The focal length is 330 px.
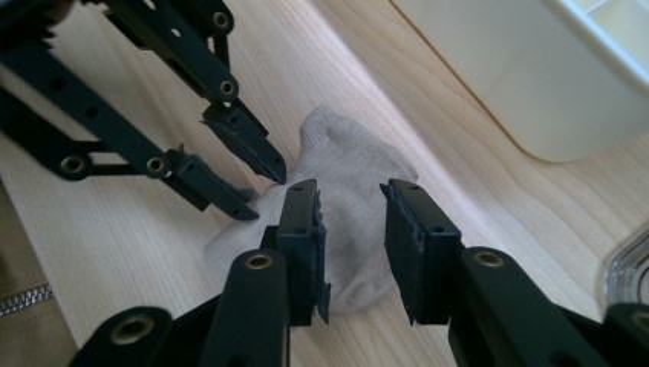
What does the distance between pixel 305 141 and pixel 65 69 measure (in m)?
0.078

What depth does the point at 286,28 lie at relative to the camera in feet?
0.669

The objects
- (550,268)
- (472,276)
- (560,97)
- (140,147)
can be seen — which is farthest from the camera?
(550,268)

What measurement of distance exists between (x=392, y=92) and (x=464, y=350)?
0.155 metres

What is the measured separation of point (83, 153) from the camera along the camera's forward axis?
0.097 metres

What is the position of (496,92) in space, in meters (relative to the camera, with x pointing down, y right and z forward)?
(-0.047, 0.089, 0.171)

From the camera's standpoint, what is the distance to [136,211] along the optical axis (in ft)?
0.561

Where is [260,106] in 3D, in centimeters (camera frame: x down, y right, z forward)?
(-4.4, -3.6, 18.9)

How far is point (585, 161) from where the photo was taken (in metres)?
0.183

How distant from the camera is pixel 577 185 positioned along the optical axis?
179mm

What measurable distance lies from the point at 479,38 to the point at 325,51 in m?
0.085

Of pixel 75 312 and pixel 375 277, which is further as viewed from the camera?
pixel 75 312

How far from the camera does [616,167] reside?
0.599 ft

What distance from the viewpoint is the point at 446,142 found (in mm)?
185

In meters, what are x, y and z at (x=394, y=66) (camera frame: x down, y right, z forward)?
(-0.070, 0.042, 0.198)

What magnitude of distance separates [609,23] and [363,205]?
216 millimetres

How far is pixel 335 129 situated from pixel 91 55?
6.66 inches

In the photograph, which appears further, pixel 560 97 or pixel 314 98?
pixel 314 98

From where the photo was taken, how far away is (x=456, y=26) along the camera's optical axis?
0.555 ft

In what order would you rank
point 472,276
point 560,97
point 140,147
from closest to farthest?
point 472,276, point 140,147, point 560,97

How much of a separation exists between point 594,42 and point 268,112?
14.5cm

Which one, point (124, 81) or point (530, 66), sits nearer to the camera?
point (530, 66)

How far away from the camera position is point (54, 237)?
167mm
